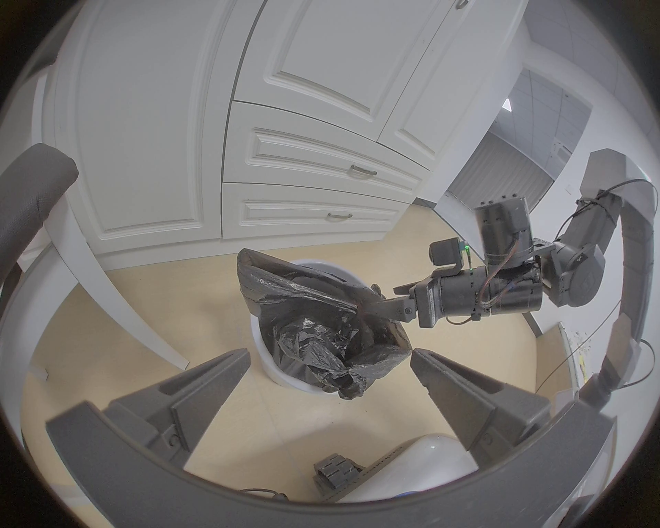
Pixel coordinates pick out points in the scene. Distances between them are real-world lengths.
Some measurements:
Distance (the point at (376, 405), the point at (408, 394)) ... 12.7 cm
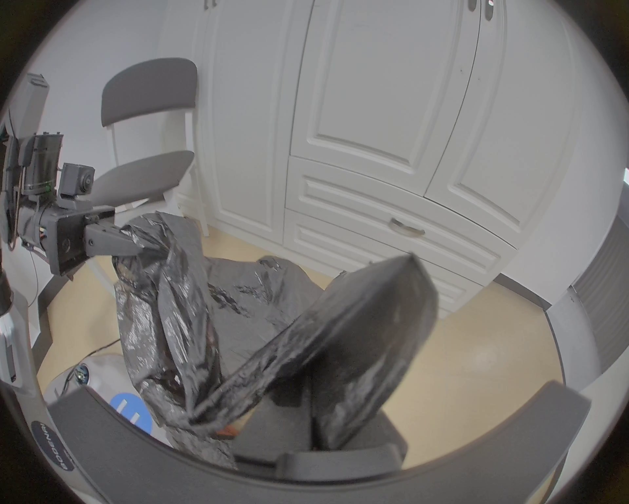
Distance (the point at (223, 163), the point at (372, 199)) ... 56.2 cm
